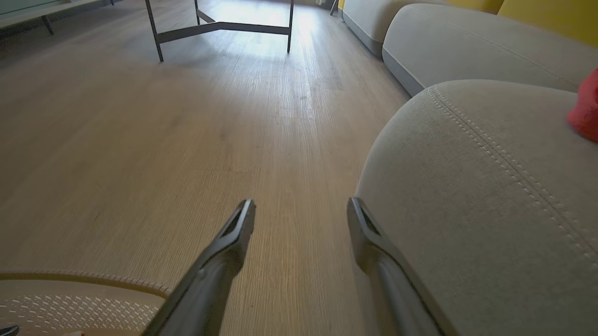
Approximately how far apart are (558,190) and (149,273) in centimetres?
53.1

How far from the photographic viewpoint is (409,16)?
106.5cm

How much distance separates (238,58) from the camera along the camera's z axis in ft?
4.078

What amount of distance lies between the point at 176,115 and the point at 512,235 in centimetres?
86.6

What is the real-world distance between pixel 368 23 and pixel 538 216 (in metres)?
1.696

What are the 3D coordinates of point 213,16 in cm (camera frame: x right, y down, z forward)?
(-71.7, -128.0, 193.7)

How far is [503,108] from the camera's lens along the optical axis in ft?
0.675

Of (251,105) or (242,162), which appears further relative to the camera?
(251,105)

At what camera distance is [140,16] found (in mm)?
1739

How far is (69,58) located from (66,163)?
87.5cm

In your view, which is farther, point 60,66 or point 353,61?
point 353,61

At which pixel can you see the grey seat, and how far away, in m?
(490,186), 0.174 m

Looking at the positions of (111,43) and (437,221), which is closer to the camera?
(437,221)

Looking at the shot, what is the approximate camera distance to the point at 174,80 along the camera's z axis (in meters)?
0.973

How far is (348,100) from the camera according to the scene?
3.245 ft

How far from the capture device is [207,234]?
0.467 m

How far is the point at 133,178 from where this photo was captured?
1.843 feet

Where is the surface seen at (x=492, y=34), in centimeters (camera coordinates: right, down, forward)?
(54.8, -37.6, 63.3)
